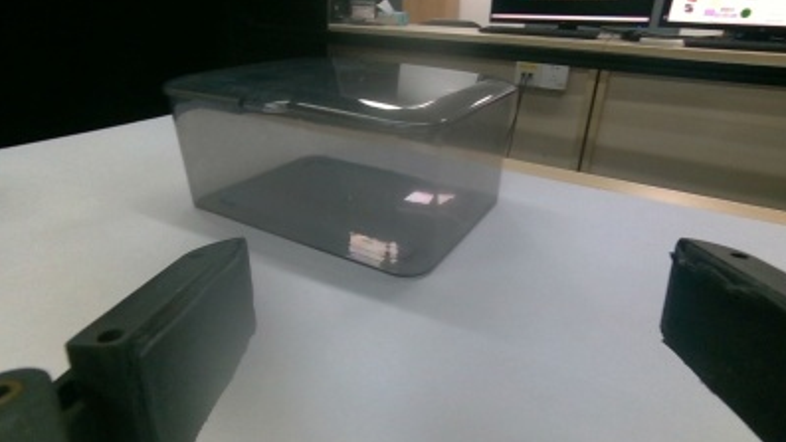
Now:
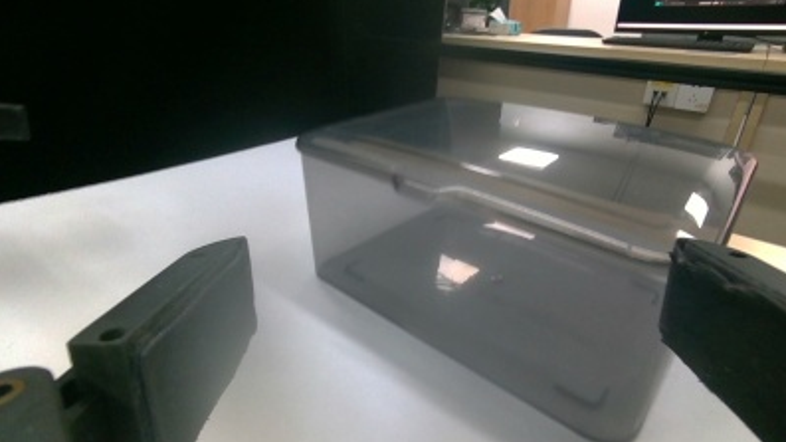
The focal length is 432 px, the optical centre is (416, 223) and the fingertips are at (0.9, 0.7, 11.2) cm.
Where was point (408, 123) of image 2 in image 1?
[262, 70]
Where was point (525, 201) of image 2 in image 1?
[332, 105]
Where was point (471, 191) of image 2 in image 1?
[293, 102]
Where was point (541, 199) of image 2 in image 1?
[344, 103]
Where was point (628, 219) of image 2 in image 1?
[403, 110]
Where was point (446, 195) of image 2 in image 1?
[274, 105]
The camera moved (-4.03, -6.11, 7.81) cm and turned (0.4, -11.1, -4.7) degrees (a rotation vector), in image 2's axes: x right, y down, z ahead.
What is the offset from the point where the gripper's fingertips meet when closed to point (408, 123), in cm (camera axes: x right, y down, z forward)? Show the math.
In image 1: (262, 70)
Lens distortion: small
Corrected for the turn = (262, 70) rotated by (-0.4, 11.1, 4.7) degrees = (364, 72)
Shift in y = 72 - 123 = -51 px
Pixels from centre = 72 - 223 = -151 px
Depth = (focal length * move down - pixels from centre * move ahead) / shift = (432 * (-6.11) - (-151) * 7.81) / (-51) = (-2639.52 - (-1179.31)) / (-51) = -1460.21 / (-51) = 28.6 cm
Right of the camera = (x - centre x) * depth / focal length = (408 - 416) * 28.6 / 432 = -0.5 cm
Down from the camera = (y - centre y) * depth / focal length = (123 - 223) * 28.6 / 432 = -6.6 cm
Offset = (right, down, depth) - fingertips = (-0.5, -6.6, 28.6) - (0.9, 0.7, 11.2) = (-1.4, -7.3, 17.4) cm
Would closing now pinch that exact spot? no
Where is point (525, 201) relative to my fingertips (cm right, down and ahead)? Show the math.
In image 1: (332, 105)
Lens distortion: small
Corrected for the turn = (332, 105) rotated by (-0.4, 11.1, 4.7) degrees = (426, 107)
Shift in x = 426 - 525 = -99 px
Pixels from centre = 426 - 416 = 10 px
Depth = (focal length * move right - pixels from centre * move ahead) / shift = (432 * (-4.03) - 10 * 7.81) / (-99) = (-1740.96 - 78.1) / (-99) = -1819.06 / (-99) = 18.4 cm
Right of the camera = (x - centre x) * depth / focal length = (525 - 416) * 18.4 / 432 = 4.6 cm
Down from the camera = (y - centre y) * depth / focal length = (201 - 223) * 18.4 / 432 = -0.9 cm
Offset = (right, down, depth) - fingertips = (4.6, -0.9, 18.4) - (0.9, 0.7, 11.2) = (3.7, -1.6, 7.2) cm
Would closing now pinch that exact spot? no
